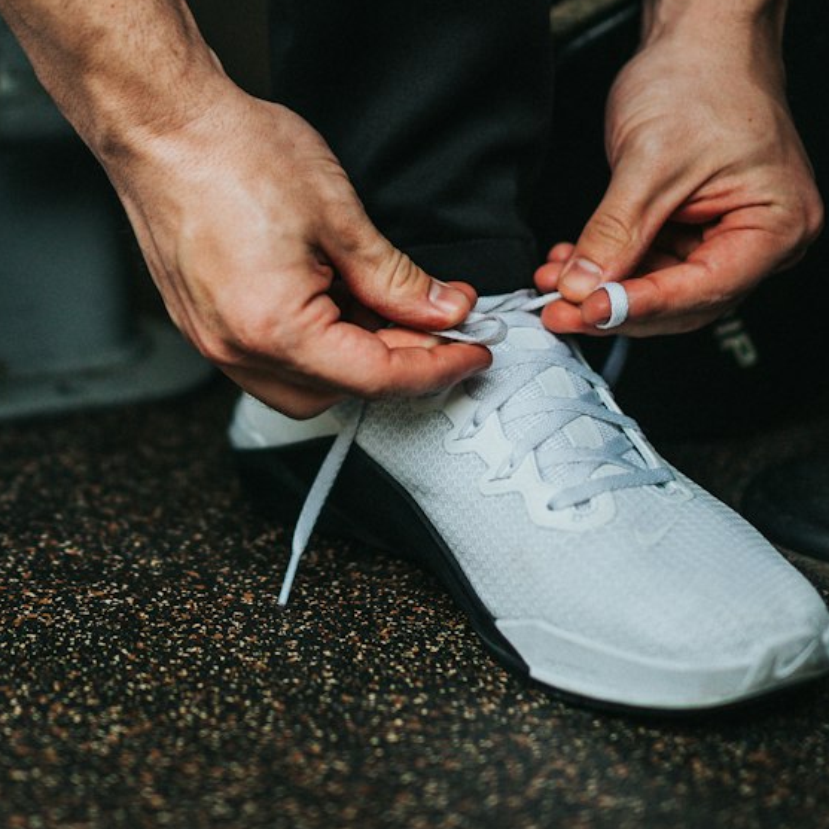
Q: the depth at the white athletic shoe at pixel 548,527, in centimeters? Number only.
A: 91.4
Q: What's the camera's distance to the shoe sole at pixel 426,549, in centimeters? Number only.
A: 96.8
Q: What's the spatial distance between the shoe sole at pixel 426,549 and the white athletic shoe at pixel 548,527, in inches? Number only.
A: 2.7
